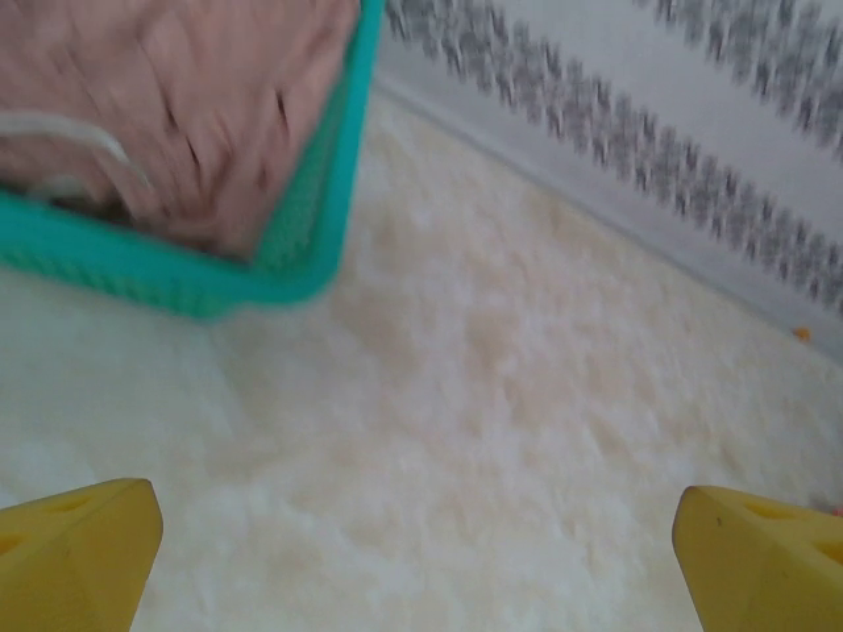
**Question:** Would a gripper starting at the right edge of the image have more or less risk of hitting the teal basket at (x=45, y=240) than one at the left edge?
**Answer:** less

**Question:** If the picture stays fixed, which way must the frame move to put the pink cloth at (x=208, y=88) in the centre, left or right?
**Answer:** left

